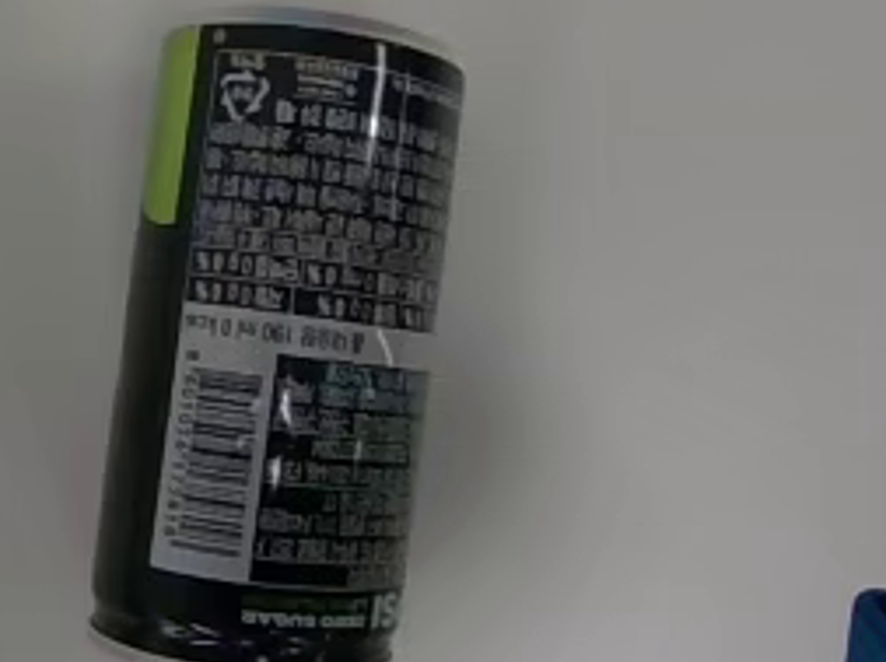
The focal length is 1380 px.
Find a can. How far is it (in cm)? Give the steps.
Pixel: (292, 236)
Edge pixels: (128, 326), (430, 365)
Size in pixels = sqrt((430 - 128)**2 + (365 - 326)**2) = 305 px
Actual size ~ 4.9 cm
Distance from the camera = focal length * actual size / size in pixels = 1380 * 4.9 / 305 = 22.2 cm
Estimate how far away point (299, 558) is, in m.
0.207
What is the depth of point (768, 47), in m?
0.250
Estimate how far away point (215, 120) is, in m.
0.215
